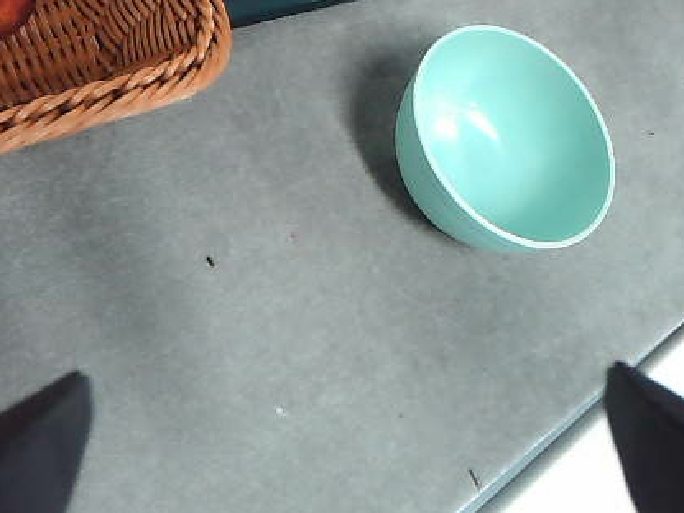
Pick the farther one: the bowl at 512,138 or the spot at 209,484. the bowl at 512,138
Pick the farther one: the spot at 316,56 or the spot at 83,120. the spot at 316,56
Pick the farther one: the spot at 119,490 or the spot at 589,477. the spot at 589,477
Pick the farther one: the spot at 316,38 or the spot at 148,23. the spot at 316,38
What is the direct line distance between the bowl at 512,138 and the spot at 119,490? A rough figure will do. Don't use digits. twenty-seven centimetres
